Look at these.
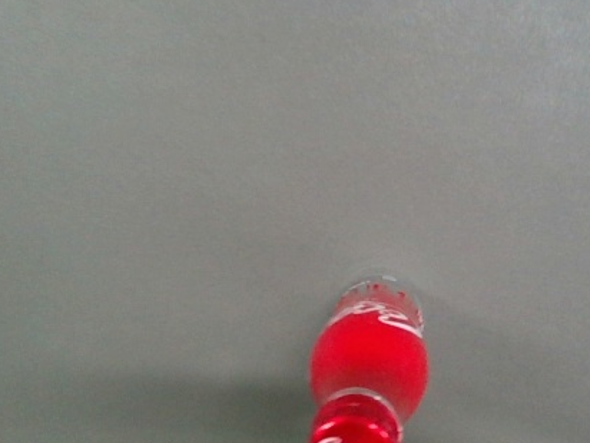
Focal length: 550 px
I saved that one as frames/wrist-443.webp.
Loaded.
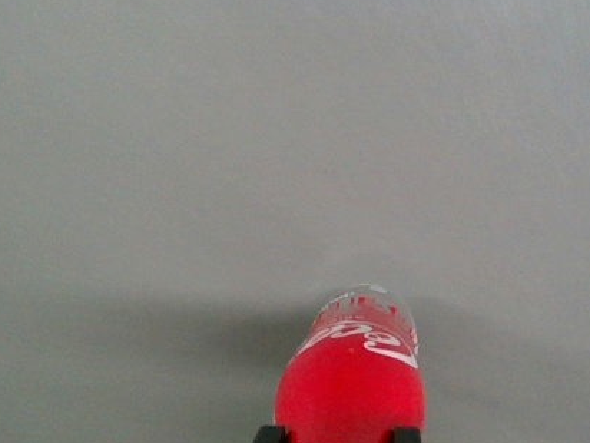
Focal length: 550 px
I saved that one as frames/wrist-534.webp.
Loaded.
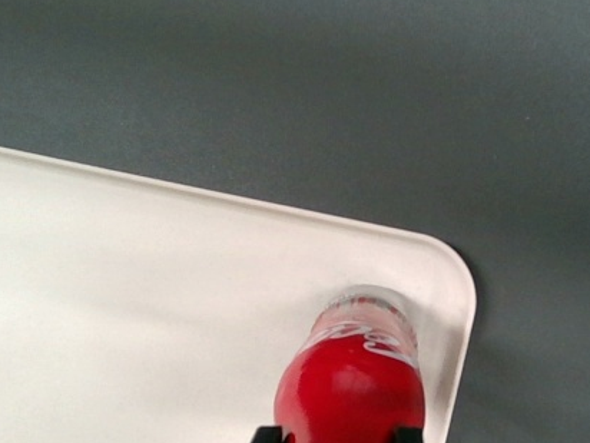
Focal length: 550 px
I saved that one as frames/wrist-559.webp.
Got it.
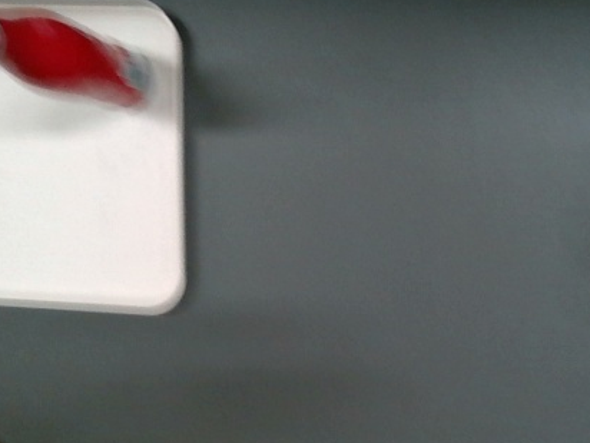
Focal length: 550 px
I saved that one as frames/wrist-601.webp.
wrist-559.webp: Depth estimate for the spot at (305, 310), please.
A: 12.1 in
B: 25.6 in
A: 12.1 in
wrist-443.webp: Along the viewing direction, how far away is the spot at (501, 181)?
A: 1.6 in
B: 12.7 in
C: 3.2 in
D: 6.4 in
B: 12.7 in
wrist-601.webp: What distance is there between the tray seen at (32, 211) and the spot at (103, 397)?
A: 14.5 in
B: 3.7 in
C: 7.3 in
C: 7.3 in
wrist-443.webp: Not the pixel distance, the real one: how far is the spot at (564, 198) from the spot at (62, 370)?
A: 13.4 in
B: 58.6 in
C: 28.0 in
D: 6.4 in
A: 13.4 in
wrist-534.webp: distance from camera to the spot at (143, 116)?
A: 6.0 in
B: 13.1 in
B: 13.1 in
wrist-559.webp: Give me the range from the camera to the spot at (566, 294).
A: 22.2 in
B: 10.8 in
B: 10.8 in
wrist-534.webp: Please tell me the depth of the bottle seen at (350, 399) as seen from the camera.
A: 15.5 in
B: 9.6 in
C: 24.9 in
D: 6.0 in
D: 6.0 in
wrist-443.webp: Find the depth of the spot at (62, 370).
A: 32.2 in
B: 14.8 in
B: 14.8 in
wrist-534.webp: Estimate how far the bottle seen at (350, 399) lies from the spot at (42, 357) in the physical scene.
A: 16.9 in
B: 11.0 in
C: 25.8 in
B: 11.0 in
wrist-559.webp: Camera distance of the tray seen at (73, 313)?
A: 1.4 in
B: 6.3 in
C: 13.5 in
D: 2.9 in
C: 13.5 in
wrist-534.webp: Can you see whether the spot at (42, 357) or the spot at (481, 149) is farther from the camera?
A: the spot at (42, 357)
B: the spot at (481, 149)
A: the spot at (42, 357)
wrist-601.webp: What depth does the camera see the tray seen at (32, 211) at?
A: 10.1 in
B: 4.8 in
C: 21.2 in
C: 21.2 in
